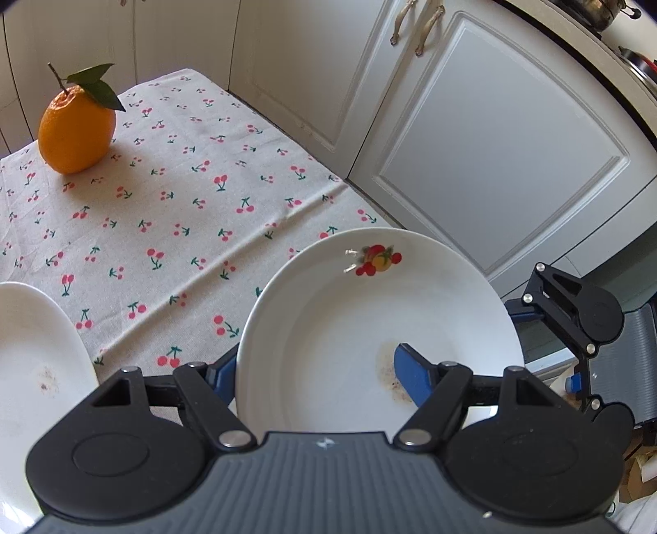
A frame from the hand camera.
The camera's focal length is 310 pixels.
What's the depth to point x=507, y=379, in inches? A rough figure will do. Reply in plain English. Measured from the camera, point x=507, y=379 is 3 in away.
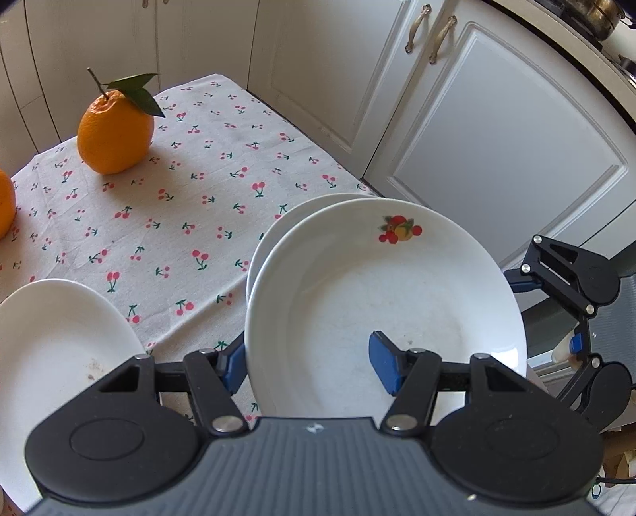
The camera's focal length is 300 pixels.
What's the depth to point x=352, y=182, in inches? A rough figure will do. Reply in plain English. Measured from the camera, point x=352, y=182 is 12 in away.
